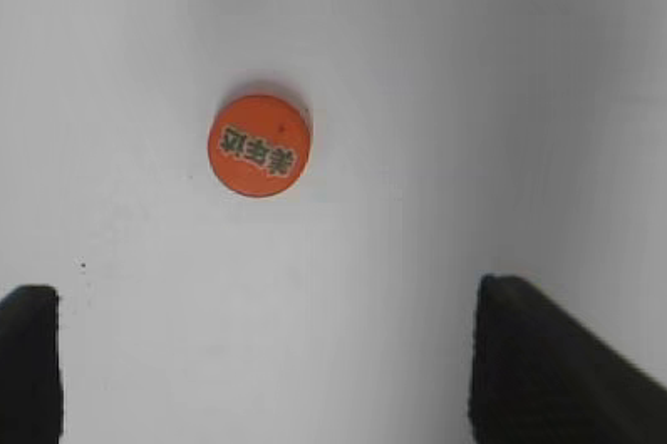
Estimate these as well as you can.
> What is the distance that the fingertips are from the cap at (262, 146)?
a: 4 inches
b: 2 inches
a
